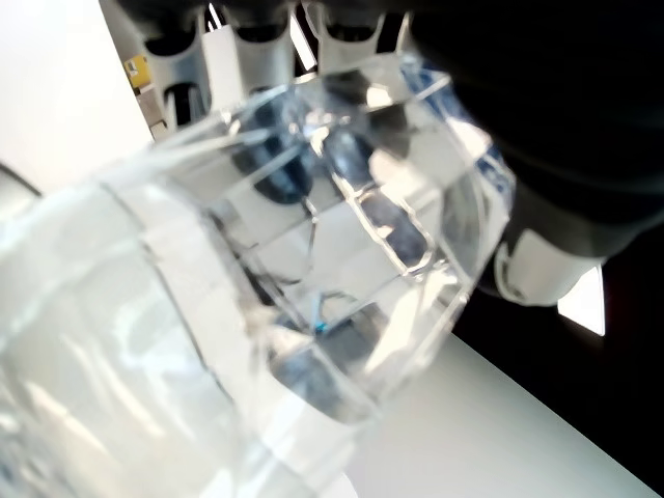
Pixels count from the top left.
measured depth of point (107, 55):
51.8 centimetres
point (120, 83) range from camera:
54.0 centimetres
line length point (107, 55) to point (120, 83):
5.3 centimetres
